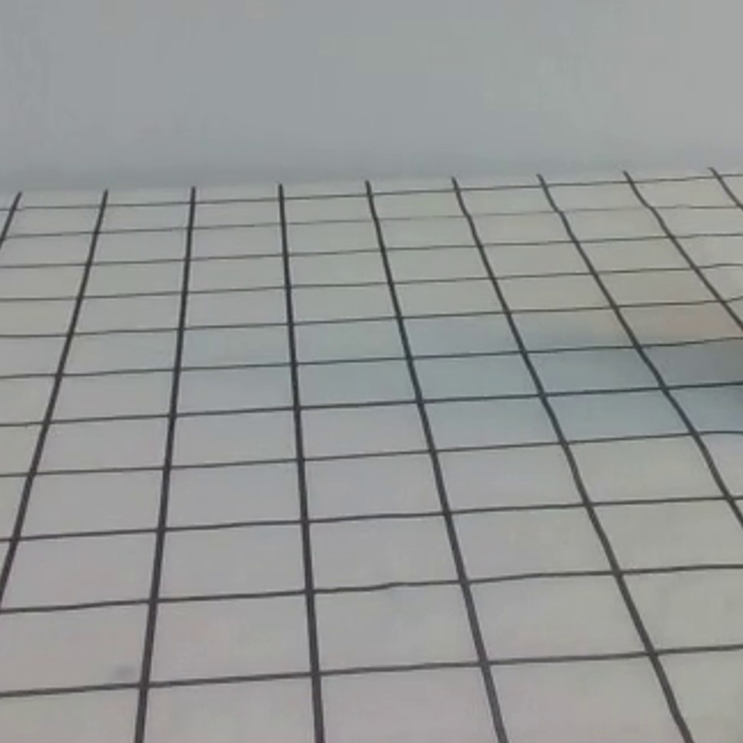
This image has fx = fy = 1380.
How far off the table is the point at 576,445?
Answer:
0 millimeters.
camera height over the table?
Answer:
259 millimeters.
